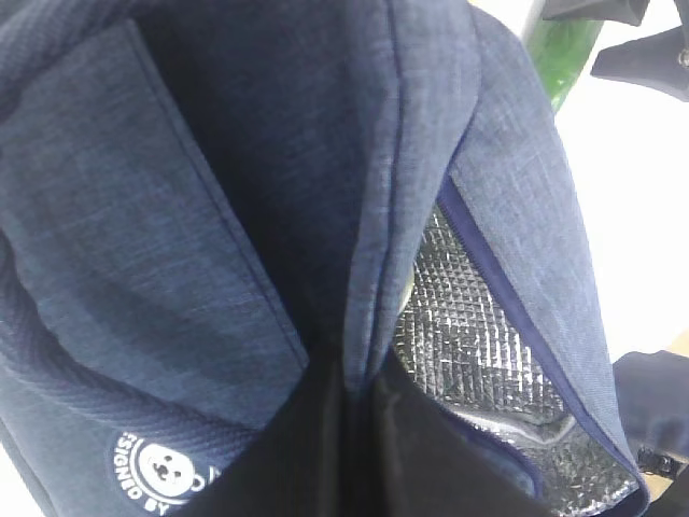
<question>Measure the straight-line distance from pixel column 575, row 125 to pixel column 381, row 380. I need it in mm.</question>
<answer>250</answer>
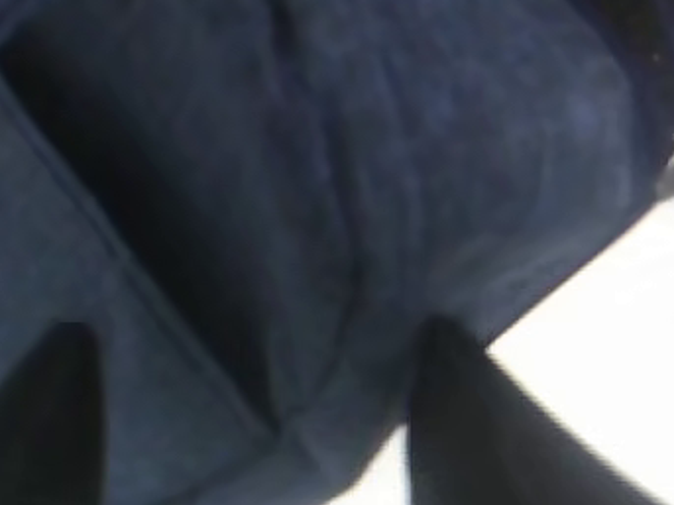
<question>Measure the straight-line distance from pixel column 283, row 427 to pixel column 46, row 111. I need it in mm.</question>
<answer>47</answer>
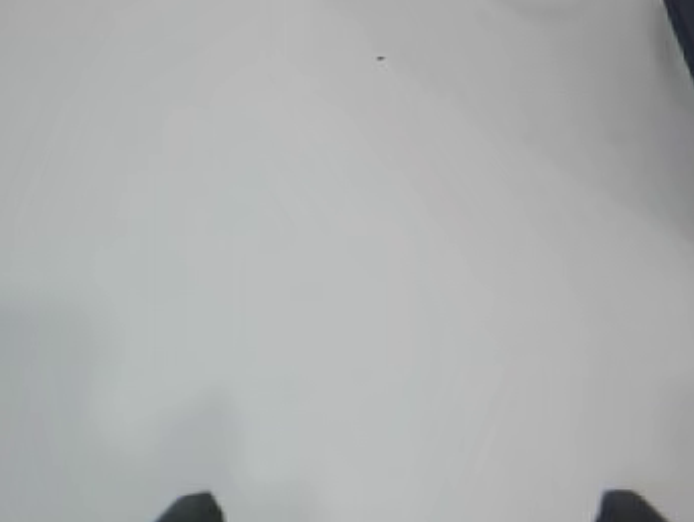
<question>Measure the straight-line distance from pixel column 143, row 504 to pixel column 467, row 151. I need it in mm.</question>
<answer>226</answer>
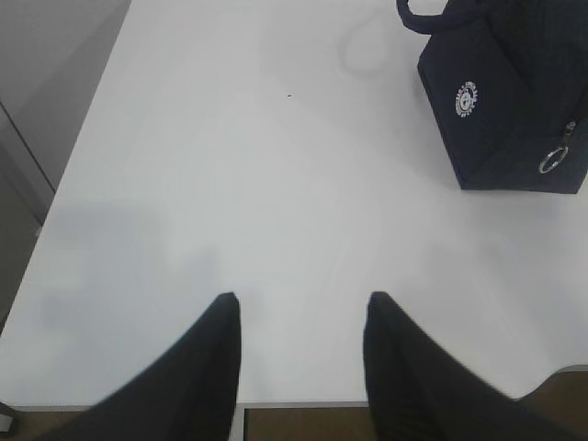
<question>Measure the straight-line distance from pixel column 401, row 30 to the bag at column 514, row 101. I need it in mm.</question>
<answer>326</answer>
